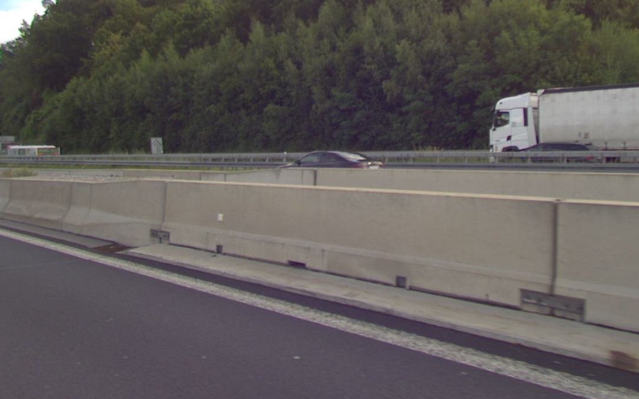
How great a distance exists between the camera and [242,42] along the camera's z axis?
75.0m

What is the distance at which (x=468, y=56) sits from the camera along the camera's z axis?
46038mm

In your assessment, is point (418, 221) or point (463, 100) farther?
point (463, 100)

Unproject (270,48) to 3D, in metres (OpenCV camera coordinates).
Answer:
(-5.23, -15.54, 61.00)

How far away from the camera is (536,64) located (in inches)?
1654

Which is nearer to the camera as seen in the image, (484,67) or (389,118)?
(484,67)

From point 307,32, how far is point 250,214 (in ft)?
177

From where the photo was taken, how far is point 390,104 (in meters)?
49.4

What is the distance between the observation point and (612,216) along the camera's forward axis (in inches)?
176

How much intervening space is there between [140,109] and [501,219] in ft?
261

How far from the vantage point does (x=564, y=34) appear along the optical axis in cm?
4131

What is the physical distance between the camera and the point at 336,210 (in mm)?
6467

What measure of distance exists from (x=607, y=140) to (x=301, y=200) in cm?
2383

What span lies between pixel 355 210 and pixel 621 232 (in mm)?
2638

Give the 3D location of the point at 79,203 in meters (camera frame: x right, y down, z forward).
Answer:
(-4.46, 0.05, 11.06)

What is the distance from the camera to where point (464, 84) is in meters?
42.4

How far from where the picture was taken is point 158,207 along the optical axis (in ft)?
29.6

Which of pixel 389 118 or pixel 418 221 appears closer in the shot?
pixel 418 221

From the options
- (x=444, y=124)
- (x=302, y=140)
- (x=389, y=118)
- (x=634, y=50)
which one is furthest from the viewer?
(x=302, y=140)

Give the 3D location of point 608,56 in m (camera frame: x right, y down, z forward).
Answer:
(19.22, -9.23, 37.93)

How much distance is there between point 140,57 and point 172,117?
1330 cm

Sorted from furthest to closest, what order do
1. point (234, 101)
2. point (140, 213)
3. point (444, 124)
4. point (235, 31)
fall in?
1. point (235, 31)
2. point (234, 101)
3. point (444, 124)
4. point (140, 213)

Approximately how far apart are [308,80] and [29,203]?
43.4 meters
